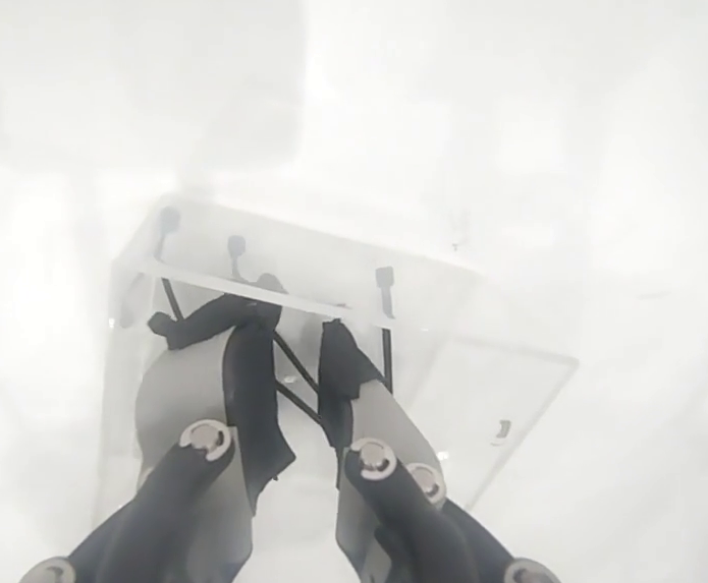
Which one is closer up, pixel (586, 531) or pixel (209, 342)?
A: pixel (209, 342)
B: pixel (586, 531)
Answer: A
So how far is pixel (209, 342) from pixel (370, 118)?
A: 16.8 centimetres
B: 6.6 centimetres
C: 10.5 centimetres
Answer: B
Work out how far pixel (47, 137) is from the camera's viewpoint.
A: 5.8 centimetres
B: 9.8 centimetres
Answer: B
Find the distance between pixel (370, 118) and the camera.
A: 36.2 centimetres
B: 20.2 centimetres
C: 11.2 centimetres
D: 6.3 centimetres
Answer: C
